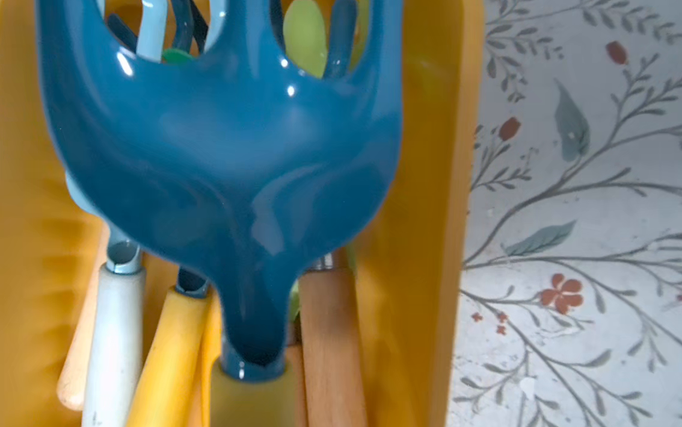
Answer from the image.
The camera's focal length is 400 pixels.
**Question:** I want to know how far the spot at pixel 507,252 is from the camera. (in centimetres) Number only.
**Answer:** 19.5

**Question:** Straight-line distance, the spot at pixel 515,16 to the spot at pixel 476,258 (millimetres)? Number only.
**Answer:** 102

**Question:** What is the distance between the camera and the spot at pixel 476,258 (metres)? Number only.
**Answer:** 0.195

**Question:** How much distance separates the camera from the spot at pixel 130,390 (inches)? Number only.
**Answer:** 5.9

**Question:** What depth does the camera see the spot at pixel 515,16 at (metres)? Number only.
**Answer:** 0.203

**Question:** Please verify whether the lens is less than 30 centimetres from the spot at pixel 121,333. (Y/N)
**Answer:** Y

